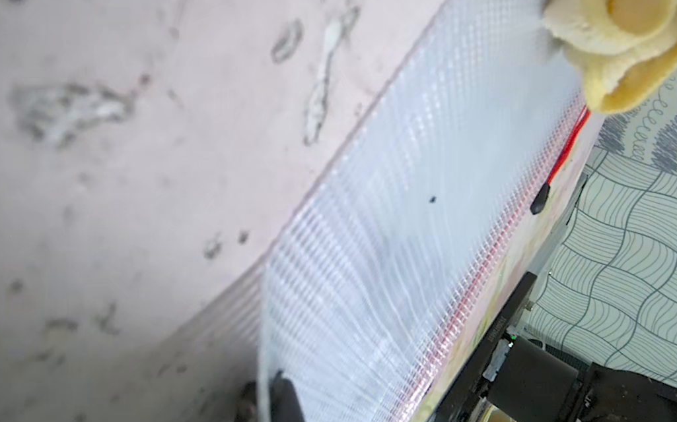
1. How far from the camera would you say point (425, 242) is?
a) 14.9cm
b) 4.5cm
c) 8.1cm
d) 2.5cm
a
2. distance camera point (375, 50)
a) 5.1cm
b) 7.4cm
b
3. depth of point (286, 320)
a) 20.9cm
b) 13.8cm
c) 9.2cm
c
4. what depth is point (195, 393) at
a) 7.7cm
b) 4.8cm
a
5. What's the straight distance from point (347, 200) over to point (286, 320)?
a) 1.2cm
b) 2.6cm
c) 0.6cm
b
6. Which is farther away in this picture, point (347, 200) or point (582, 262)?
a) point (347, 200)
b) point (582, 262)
b
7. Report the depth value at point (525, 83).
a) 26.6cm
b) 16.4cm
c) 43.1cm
b
